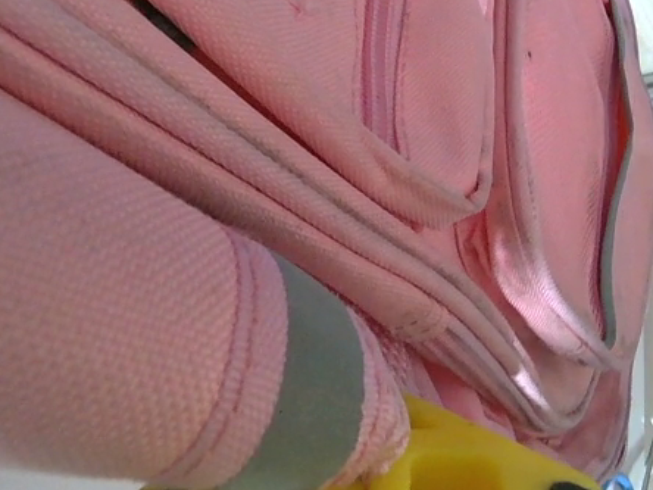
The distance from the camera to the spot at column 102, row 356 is 5 centimeters.
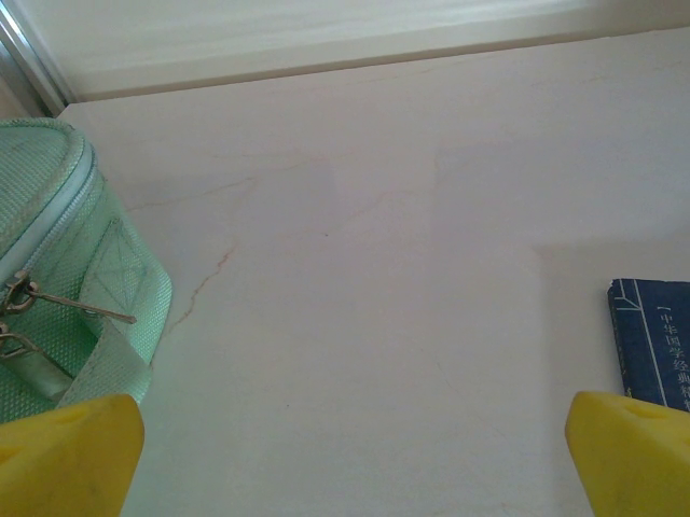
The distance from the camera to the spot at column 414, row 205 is 25 centimeters.
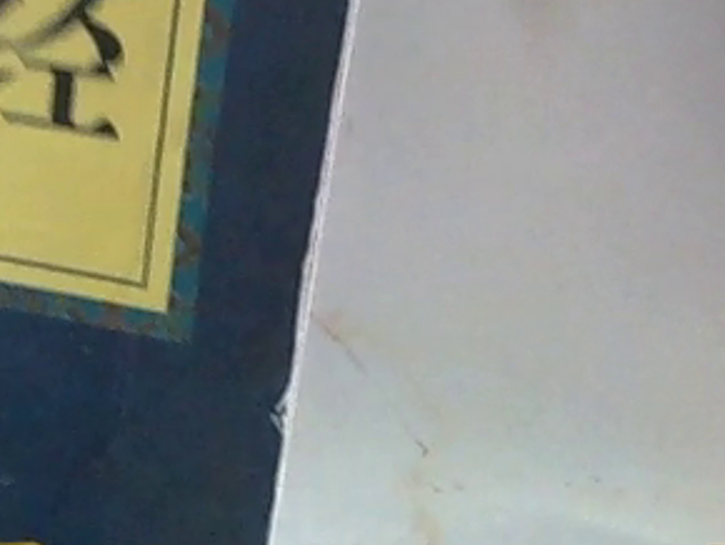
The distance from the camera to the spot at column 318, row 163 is 9 centimeters.
